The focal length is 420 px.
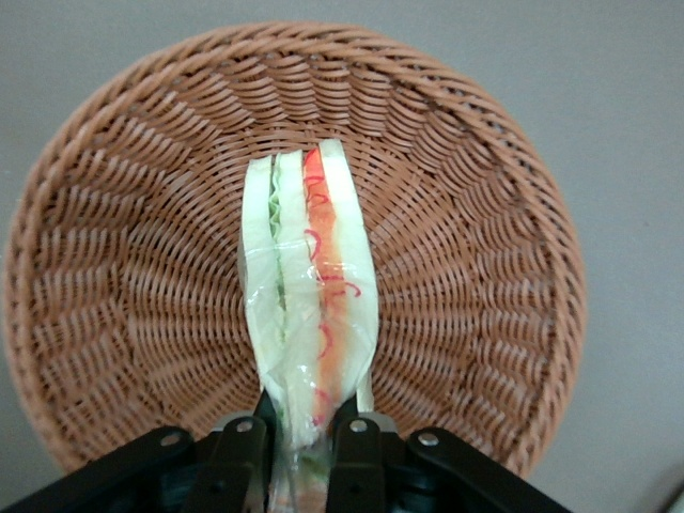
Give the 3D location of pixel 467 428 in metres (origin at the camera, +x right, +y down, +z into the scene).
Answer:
(0.073, 0.099, 0.246)

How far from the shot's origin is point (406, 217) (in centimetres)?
24.1

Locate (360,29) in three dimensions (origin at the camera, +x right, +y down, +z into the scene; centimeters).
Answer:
(0.7, -10.5, 18.7)

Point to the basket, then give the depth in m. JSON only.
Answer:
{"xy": [128, 279], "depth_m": 0.248}

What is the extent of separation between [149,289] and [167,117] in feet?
0.336

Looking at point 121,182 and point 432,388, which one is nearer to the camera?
point 121,182

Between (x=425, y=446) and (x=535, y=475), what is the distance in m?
0.234

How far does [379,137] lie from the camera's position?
0.232 m

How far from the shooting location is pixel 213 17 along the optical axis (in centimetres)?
23.8

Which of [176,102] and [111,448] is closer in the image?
[176,102]

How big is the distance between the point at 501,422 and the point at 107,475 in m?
0.200

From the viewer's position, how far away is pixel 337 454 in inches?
4.07

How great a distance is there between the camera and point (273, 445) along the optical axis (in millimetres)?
127

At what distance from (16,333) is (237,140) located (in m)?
0.152

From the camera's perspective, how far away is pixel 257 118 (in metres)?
0.228

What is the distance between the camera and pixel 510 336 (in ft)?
0.768

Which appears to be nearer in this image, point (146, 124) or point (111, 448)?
point (146, 124)

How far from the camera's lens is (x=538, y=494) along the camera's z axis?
0.295ft
